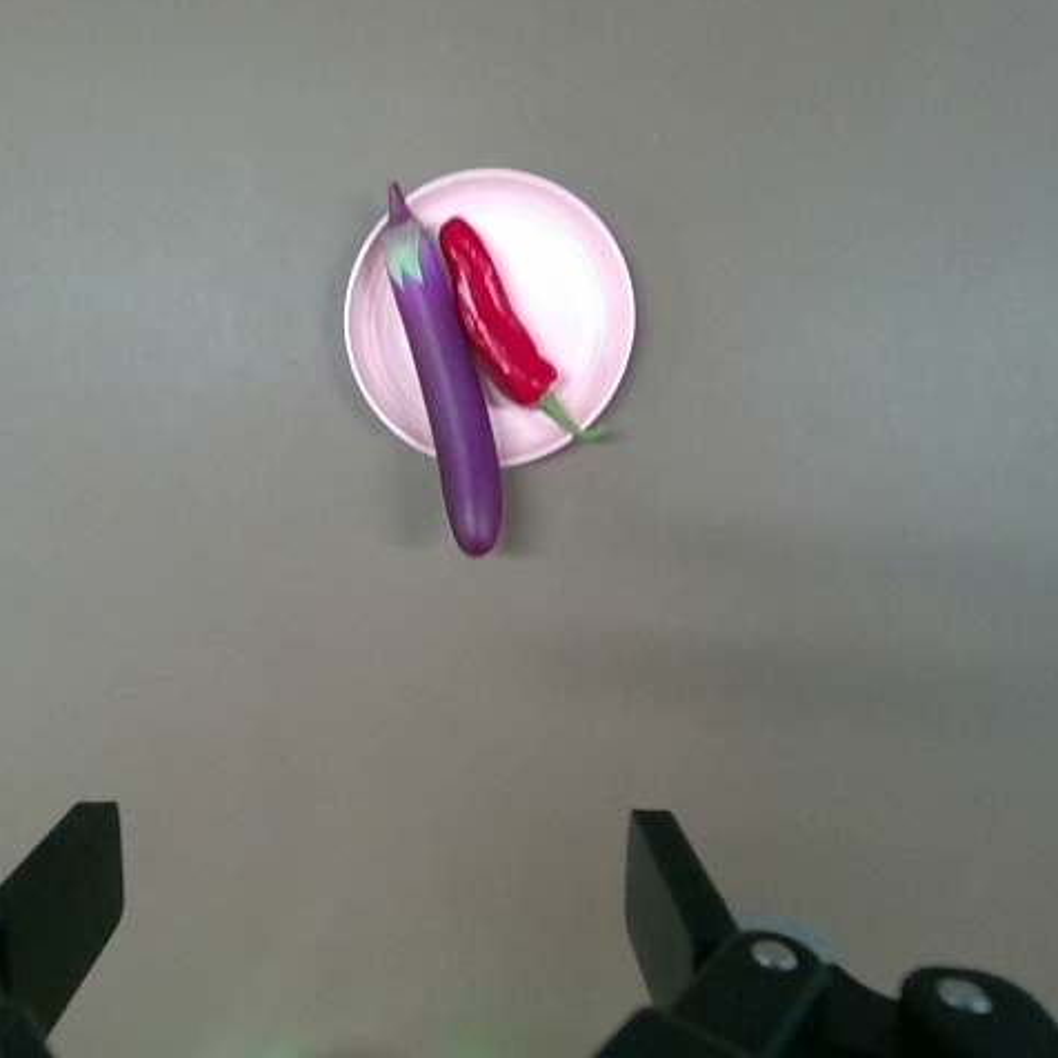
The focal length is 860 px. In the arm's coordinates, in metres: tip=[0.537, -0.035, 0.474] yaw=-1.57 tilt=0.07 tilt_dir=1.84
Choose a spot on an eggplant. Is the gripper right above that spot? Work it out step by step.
Eggplant: at (470, 467)
Spot straight below the gripper: (457, 549)
Error right in the image ~ 0.011 m
Error up in the image ~ 0.062 m
Image right, in the arm's axes = (cos(yaw), sin(yaw)) = (cos(-1.57), sin(-1.57)) = (0.001, -1.000)
Image up, in the arm's axes = (-sin(yaw), cos(yaw)) = (1.000, 0.001)
Move = error right * image right + error up * image up = 0.011 * (0.001, -1.000) + 0.062 * (1.000, 0.001) = (0.062, -0.011) m
New position = tip + move = (0.537, -0.035) + (0.062, -0.011) = (0.599, -0.046) m
Length of the move = sqrt(0.062**2 + (-0.011)**2) = 0.063 m
Lined up (within 0.02 m)? 0.063 >= 0.02, so no
